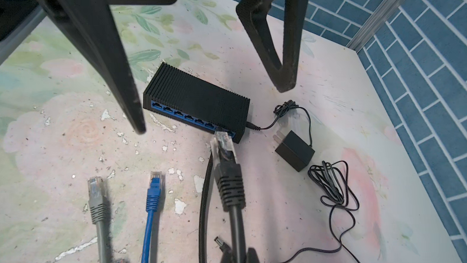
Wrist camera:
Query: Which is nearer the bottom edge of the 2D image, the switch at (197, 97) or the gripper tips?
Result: the gripper tips
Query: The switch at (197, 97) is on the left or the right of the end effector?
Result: left
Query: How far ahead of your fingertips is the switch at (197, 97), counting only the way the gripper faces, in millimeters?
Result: about 218 mm
